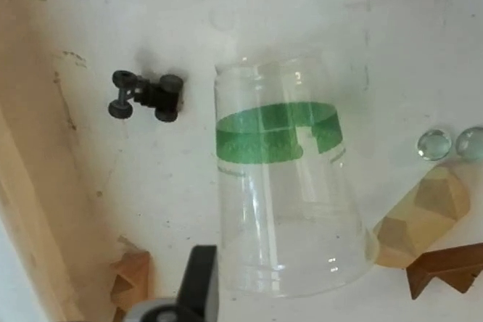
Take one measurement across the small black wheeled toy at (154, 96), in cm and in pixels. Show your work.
Physical size ~ 3.4 cm
Edge pixels: (117, 94), (180, 98)
Apparent size = sqrt((180 - 117)**2 + (98 - 94)**2) = 63 px
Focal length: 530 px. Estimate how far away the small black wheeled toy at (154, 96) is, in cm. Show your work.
Depth = focal length * physical size / apparent size = 530 * 3.4 / 63 = 28.6 cm
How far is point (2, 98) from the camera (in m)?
0.322
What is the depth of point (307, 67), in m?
0.285
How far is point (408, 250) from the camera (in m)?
0.314
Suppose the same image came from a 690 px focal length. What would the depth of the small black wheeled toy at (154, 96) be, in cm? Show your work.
Depth = focal length * physical size / apparent size = 690 * 3.4 / 63 = 37.2 cm
